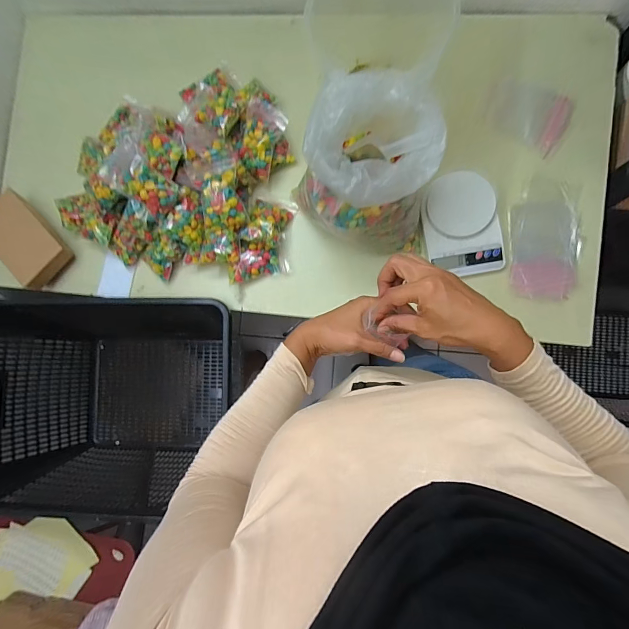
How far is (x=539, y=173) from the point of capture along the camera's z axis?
2.143 ft

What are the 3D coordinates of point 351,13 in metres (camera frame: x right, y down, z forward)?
(0.064, -0.526, 0.668)

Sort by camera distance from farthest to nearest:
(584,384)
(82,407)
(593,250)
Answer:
1. (584,384)
2. (82,407)
3. (593,250)

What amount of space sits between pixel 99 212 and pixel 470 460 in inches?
29.49

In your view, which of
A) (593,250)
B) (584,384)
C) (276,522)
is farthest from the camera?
(584,384)

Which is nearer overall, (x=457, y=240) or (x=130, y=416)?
(x=457, y=240)

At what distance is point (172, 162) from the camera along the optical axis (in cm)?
62.4

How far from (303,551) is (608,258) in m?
1.485

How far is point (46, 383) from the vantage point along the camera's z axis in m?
0.881

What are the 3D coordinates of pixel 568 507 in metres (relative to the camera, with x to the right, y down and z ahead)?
(0.145, 0.112, 0.195)

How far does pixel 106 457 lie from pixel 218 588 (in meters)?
0.935

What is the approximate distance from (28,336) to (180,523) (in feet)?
2.677

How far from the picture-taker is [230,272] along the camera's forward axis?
67.8 cm

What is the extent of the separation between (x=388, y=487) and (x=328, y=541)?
0.053m

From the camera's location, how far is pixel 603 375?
129.3 cm

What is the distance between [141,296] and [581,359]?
1.516 m

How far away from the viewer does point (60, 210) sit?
0.731 metres

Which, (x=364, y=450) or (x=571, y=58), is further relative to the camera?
(x=571, y=58)

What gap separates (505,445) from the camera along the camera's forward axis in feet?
0.775

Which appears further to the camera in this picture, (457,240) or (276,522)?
(457,240)

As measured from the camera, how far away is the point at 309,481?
24.1 centimetres

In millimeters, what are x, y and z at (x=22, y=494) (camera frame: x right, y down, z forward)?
(-653, 405, 755)

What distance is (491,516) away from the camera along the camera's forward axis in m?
0.170
